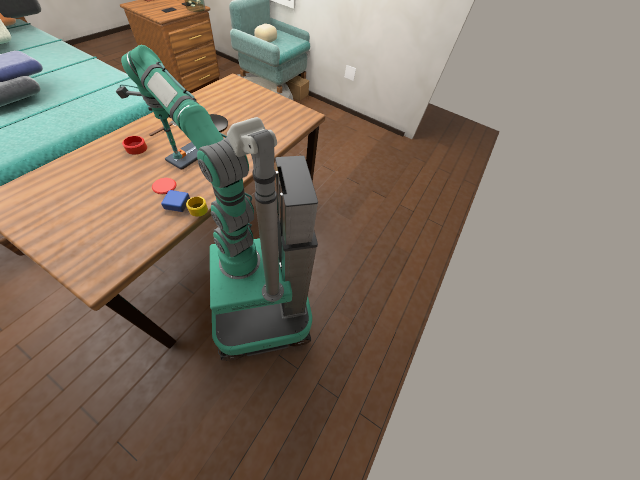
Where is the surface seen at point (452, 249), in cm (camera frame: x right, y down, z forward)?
(110.6, 7.9, 226.2)

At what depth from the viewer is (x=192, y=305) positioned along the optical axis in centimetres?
176.0

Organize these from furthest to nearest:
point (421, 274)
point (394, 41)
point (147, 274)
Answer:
point (394, 41)
point (421, 274)
point (147, 274)

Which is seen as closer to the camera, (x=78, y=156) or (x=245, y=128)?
(x=245, y=128)

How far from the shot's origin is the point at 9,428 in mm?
1324

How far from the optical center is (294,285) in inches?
47.51

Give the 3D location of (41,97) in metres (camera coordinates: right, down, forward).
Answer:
(-1.930, -0.987, 1.877)

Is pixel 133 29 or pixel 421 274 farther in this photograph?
pixel 133 29

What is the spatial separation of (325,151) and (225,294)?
2.113 meters

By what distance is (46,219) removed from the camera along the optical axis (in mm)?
1117

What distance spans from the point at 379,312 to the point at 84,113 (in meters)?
2.421

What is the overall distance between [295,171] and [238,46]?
270.2 cm

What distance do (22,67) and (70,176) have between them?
120.9cm

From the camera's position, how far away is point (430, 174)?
9.140 ft

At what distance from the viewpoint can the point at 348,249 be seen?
2145 mm

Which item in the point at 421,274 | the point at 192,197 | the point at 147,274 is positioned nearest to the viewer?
the point at 192,197

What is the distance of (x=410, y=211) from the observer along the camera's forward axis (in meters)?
2.456

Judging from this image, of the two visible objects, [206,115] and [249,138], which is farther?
[206,115]

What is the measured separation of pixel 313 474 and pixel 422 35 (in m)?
3.312

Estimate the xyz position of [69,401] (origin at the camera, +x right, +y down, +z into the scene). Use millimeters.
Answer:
(-1303, 840, 1409)

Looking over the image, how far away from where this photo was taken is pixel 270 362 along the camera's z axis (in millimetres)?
1620

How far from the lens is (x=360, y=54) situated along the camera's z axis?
2.790 m

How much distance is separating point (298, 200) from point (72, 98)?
2.198m
